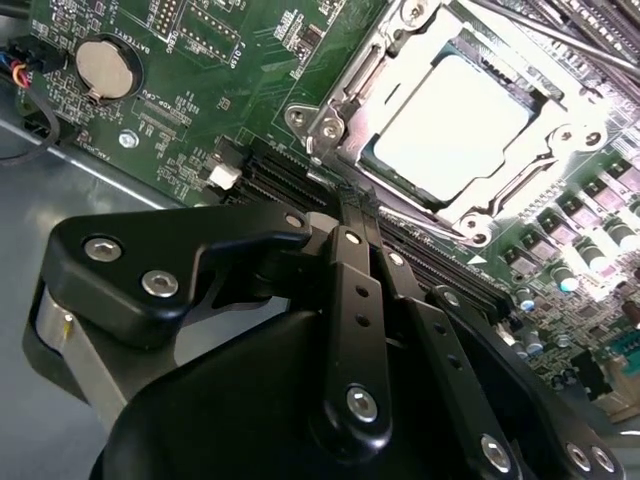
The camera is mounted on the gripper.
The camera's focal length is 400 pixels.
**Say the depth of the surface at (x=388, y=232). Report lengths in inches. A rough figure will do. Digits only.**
7

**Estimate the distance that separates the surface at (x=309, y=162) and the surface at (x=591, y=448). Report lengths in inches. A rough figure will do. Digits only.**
5

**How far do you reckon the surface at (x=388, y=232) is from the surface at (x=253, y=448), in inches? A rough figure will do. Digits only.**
5

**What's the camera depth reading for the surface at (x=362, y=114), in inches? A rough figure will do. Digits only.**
5

